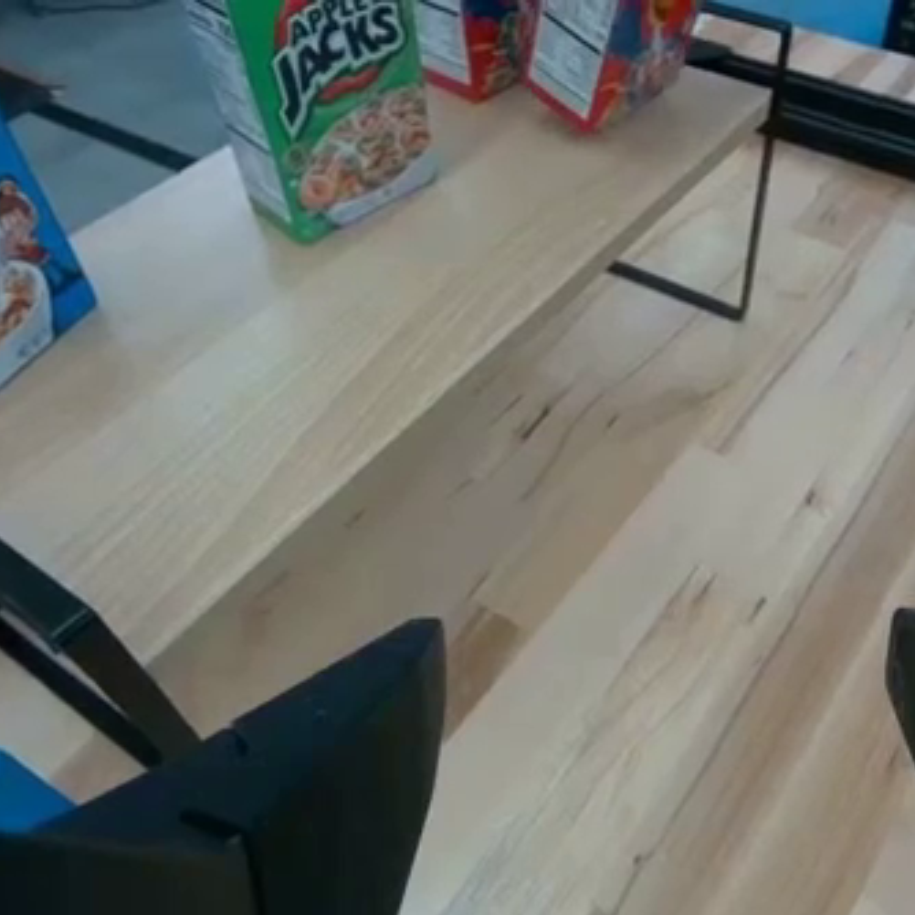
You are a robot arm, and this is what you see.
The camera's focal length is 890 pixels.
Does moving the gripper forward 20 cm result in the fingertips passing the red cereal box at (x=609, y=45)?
no

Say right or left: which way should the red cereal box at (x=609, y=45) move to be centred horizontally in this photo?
left

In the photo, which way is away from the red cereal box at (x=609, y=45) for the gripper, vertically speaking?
down

